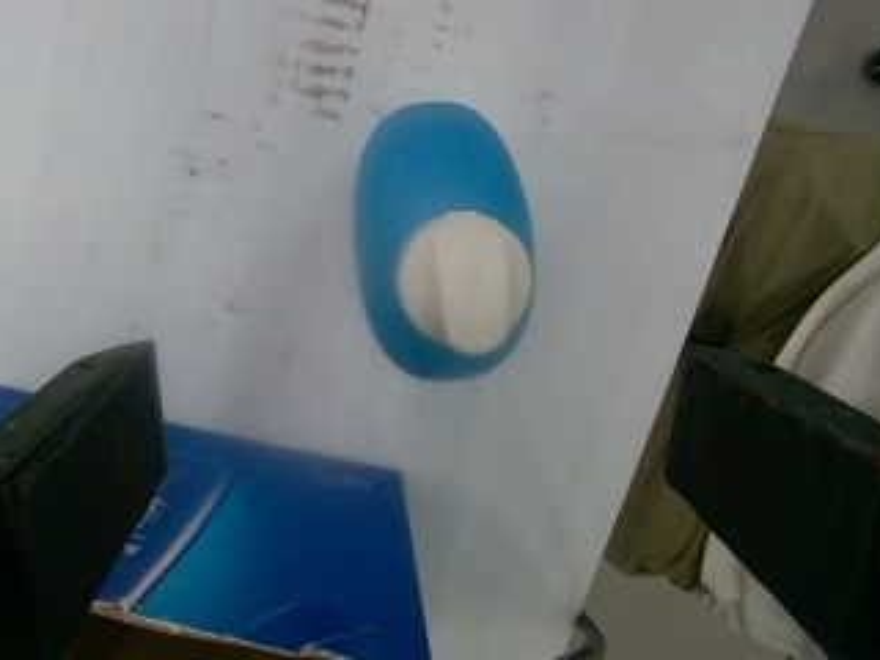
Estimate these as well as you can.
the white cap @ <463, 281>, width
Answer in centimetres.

3.3cm

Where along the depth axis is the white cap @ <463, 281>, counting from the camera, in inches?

5.6in

